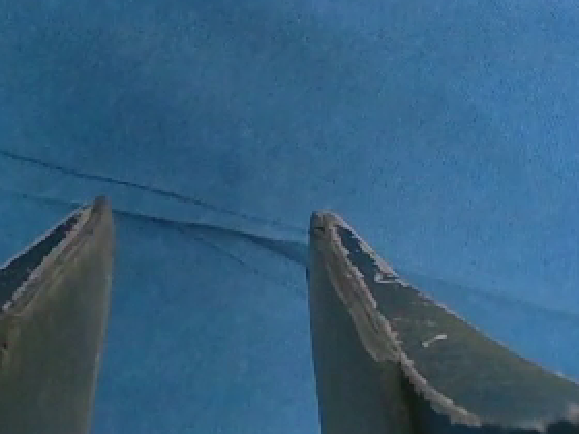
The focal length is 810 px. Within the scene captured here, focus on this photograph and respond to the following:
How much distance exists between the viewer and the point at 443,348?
88 millimetres

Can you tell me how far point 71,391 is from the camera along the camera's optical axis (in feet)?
0.385

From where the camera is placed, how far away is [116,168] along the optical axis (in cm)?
19.6

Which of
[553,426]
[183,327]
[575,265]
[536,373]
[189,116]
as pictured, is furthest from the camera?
[575,265]

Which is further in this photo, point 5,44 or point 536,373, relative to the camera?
point 5,44

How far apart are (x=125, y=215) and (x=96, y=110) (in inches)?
1.15

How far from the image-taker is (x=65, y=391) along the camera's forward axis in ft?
0.370

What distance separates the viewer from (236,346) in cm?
23.3

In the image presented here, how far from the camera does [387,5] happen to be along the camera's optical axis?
213 mm

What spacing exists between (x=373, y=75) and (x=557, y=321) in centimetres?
12.6

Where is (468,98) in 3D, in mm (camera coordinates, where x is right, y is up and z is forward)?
(52, 35, 237)

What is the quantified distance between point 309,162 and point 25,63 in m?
0.079

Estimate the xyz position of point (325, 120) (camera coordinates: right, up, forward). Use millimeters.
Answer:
(9, 26, 217)

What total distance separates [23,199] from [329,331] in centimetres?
10.6

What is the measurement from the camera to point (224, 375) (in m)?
0.236

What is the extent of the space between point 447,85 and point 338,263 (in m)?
0.130

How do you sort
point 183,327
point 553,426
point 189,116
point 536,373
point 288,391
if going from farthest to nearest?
point 288,391, point 183,327, point 189,116, point 536,373, point 553,426

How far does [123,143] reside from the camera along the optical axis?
7.65 inches

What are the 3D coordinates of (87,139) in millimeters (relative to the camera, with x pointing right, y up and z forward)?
(-48, 19, 190)

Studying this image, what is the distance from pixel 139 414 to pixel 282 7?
11.8 centimetres

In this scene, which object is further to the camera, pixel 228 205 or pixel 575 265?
pixel 575 265

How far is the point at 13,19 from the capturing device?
173 mm

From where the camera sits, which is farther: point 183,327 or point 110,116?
point 183,327
